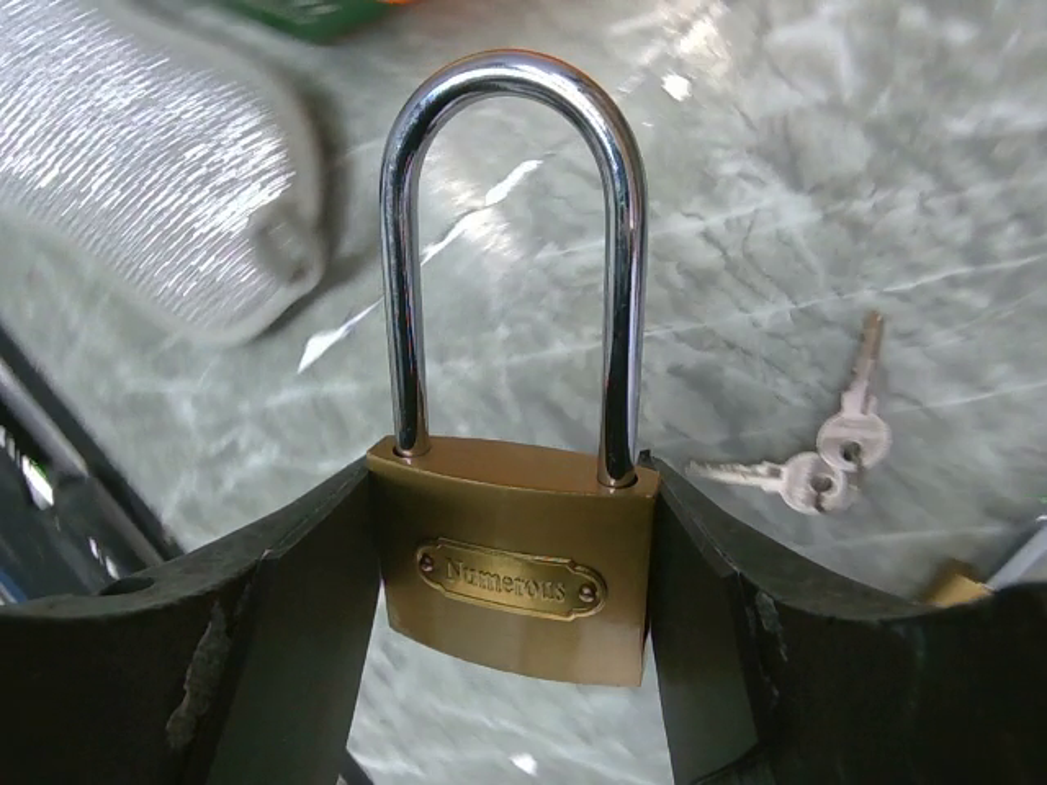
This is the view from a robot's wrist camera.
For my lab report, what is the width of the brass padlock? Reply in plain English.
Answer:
About 0.046 metres.
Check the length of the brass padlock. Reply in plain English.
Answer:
It comes to about 0.113 metres.
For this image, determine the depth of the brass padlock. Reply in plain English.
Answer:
Looks like 0.121 metres.
